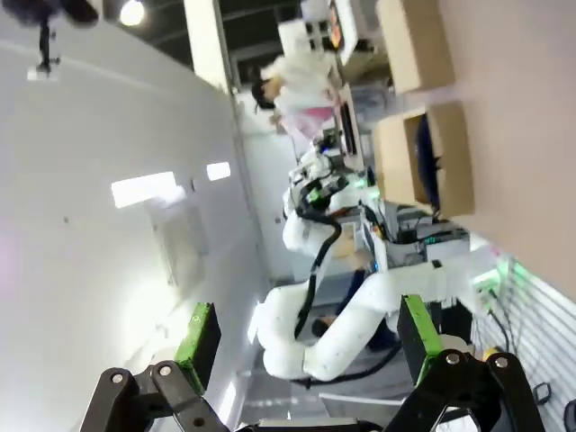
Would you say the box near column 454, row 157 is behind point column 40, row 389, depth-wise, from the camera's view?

No.

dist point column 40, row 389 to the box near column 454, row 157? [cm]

187.9

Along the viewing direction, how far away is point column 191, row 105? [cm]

365.2

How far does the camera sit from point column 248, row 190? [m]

5.416

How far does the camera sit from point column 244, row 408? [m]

3.458

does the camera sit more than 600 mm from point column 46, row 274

Yes.

